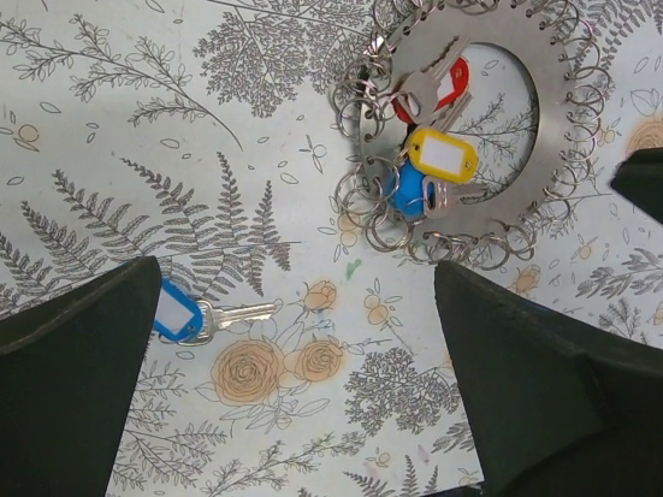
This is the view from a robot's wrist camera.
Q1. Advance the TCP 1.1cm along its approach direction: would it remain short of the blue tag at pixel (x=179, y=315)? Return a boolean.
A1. True

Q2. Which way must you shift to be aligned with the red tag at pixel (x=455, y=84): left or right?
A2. right

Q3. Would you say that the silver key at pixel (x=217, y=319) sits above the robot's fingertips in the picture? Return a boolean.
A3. False

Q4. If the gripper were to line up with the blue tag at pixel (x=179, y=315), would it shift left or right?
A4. left

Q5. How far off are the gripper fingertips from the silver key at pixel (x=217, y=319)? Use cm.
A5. 11.0

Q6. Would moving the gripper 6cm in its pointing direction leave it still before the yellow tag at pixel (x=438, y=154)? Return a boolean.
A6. True

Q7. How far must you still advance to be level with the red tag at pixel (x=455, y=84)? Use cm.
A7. 13.0

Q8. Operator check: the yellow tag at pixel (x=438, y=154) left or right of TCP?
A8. right

